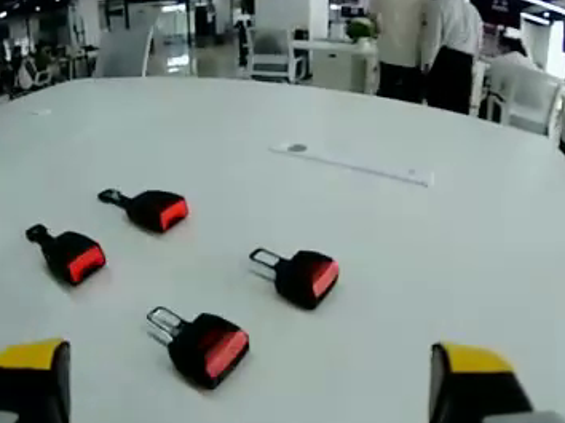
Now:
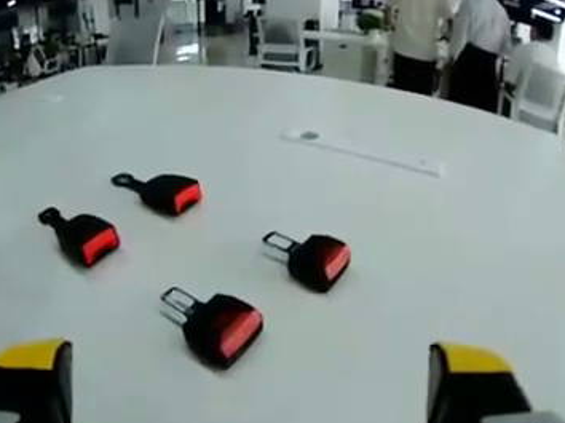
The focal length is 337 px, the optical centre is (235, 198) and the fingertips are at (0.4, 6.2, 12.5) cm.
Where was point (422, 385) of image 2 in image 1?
[419, 389]
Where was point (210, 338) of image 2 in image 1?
[196, 358]
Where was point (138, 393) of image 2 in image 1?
[125, 414]
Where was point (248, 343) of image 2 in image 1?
[234, 364]
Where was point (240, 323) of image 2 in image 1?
[225, 343]
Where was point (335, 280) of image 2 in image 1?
[323, 296]
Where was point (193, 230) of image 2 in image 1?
[180, 247]
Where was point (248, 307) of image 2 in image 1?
[233, 327]
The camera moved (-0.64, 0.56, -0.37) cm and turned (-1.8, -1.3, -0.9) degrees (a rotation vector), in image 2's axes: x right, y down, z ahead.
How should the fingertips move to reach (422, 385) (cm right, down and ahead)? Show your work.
Match in image 1: (419, 389)
Lens distortion: too large to triangulate
Estimated depth ≈ 19.4 cm
Right of the camera ≈ 13.9 cm
Down from the camera ≈ 13.9 cm
Offset = (right, down, depth) - fingertips = (13.9, 13.9, 19.4) - (0.4, 6.2, 12.5) = (13.5, 7.7, 6.9) cm
Between the fingers? no
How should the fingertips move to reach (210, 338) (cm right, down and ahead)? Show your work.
Match in image 1: (196, 358)
Lens distortion: too large to triangulate
Estimated depth ≈ 22.3 cm
Right of the camera ≈ -1.8 cm
Down from the camera ≈ 9.9 cm
Offset = (right, down, depth) - fingertips = (-1.8, 9.9, 22.3) - (0.4, 6.2, 12.5) = (-2.2, 3.7, 9.8) cm
Between the fingers? no
